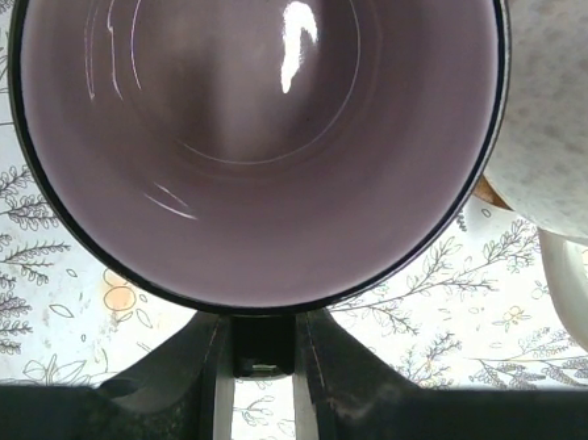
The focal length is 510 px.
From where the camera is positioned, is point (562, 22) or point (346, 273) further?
point (562, 22)

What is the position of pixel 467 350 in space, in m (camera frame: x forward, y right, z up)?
(0.239, 0.081, -0.061)

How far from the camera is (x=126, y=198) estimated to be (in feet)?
0.338

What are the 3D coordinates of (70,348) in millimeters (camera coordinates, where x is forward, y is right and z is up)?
(210, -94, -54)

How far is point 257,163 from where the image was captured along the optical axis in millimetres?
131

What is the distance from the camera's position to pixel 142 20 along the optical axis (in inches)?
4.39

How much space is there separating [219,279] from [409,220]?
0.040 metres

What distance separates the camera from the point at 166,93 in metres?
0.120

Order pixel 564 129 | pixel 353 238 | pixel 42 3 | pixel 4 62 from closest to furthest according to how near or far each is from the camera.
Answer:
1. pixel 42 3
2. pixel 353 238
3. pixel 564 129
4. pixel 4 62

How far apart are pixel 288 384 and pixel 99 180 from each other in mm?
160

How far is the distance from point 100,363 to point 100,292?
3.3 centimetres

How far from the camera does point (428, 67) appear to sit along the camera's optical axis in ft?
0.352

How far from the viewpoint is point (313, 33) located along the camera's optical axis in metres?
0.124

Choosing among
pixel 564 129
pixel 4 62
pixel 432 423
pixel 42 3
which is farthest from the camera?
pixel 4 62

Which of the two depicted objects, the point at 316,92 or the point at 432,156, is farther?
the point at 316,92

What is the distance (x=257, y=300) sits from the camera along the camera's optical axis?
0.098m

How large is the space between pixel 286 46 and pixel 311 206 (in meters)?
0.040

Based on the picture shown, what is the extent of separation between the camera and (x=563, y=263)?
186mm

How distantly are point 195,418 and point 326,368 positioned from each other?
28 millimetres

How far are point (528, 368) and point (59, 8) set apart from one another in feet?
0.813

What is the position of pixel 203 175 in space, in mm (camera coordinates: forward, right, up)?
(123, -22, 11)

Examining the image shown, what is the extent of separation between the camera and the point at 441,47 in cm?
10.3

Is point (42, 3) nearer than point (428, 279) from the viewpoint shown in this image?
Yes
